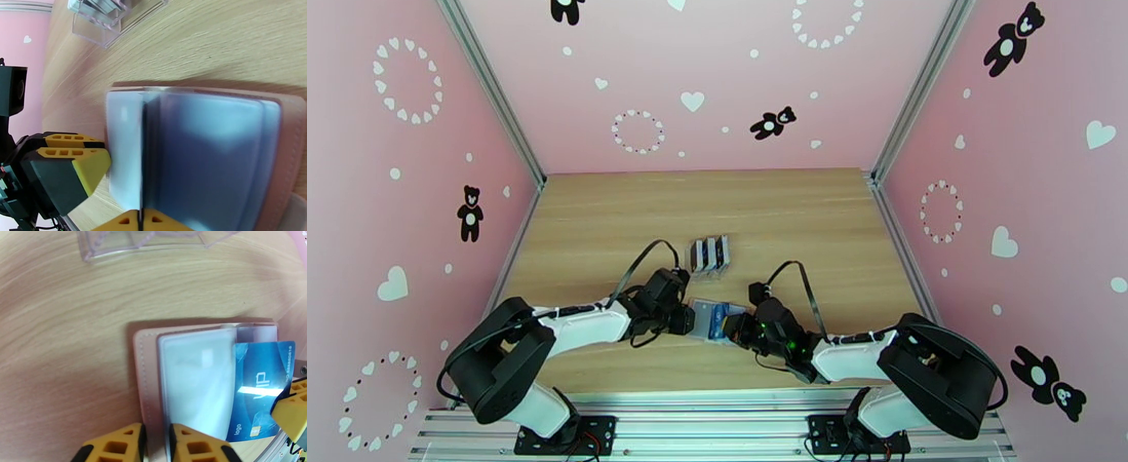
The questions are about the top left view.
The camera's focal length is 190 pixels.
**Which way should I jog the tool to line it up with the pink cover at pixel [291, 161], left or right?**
right

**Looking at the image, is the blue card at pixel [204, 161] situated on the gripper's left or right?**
right

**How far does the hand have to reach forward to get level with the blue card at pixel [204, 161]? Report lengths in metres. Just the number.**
0.015

